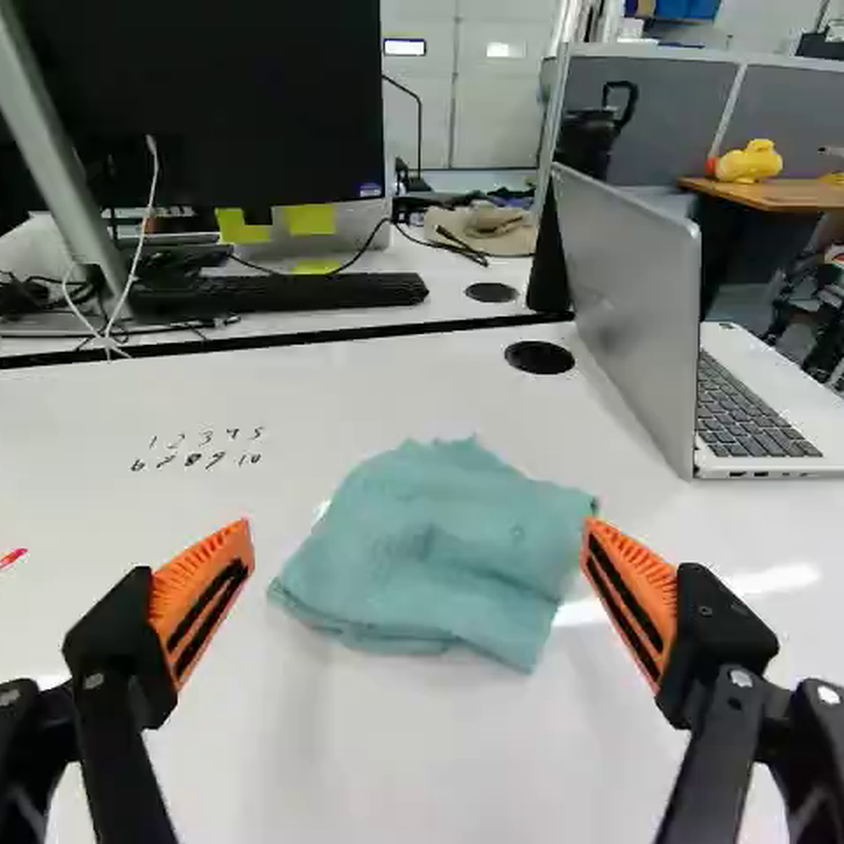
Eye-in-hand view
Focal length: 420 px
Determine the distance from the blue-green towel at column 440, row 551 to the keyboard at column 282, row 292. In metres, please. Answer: 0.509 m
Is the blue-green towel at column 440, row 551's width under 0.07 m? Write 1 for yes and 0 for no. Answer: 0
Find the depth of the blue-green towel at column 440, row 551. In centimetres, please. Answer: 26.9 cm
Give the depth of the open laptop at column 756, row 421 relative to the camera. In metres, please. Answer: 0.413 m
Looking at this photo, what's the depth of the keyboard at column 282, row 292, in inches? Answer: 24.7 in
